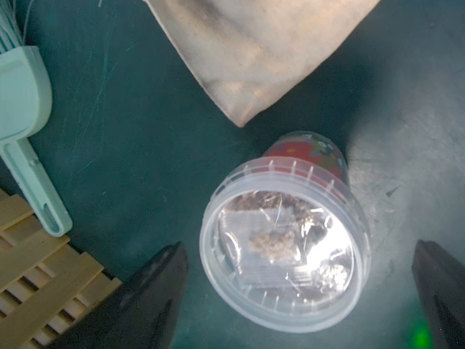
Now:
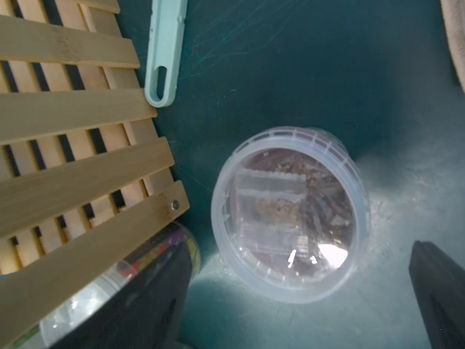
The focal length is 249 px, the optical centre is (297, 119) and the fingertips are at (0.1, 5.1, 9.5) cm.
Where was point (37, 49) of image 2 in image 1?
out of view
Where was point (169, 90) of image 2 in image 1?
[60, 219]
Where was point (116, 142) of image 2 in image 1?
[39, 281]
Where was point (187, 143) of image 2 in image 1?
[116, 242]
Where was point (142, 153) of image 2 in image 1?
[67, 276]
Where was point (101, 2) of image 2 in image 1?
out of view
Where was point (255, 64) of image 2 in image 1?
[106, 164]
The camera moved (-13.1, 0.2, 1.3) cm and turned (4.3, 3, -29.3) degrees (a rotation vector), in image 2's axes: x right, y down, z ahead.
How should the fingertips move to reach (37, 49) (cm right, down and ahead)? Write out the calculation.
Same point in image 1: out of view, so can't triangulate
Depth ~ 13.0 cm
Right of the camera ~ -13.6 cm
Down from the camera ~ -3.4 cm
From the fingertips = (right, down, depth) - fingertips = (-13.6, -3.4, 13.0) - (0.1, 5.1, 9.5) = (-13.7, -8.5, 3.5) cm
If I closed now, would that point be between the fingertips? no
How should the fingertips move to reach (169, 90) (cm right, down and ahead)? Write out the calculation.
Same point in image 1: (60, 219)
Lens distortion: small
Without the rotation = (60, 219) rotated by (-4.3, -3, 29.3) degrees = (5, 103)
Parallax in x = 5 - 169 = -164 px
Pixels from centre = 5 - 297 = -292 px
Depth = (focal length * move right - pixels from centre * move ahead) / parallax = (249 * (-13.1) - (-292) * 1.3) / (-164) = (-3261.9 - (-379.6)) / (-164) = -2882.3 / (-164) = 17.6 cm
Right of the camera ~ -9.1 cm
Down from the camera ~ -1.9 cm
From the fingertips = (right, down, depth) - fingertips = (-9.1, -1.9, 17.6) - (0.1, 5.1, 9.5) = (-9.2, -7.0, 8.1) cm
If I closed now, would that point be between the fingertips? no
